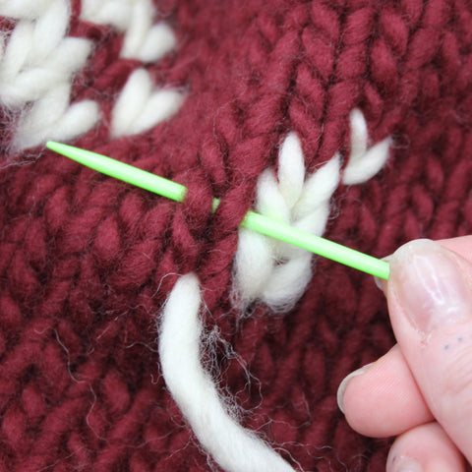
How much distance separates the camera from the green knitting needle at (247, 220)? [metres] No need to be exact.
The camera sees the green knitting needle at (247, 220) at a depth of 0.19 m.
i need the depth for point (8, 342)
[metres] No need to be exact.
In camera coordinates, point (8, 342) has a depth of 0.19 m.
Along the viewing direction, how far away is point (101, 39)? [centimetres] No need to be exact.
The distance from the camera to point (101, 39) is 21 cm.
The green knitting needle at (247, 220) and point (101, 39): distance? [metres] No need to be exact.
The distance from the green knitting needle at (247, 220) to point (101, 39) is 0.06 m.
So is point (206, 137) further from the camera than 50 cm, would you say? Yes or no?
No.
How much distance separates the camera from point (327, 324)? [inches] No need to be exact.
The estimated depth of point (327, 324) from the camera is 8 in.
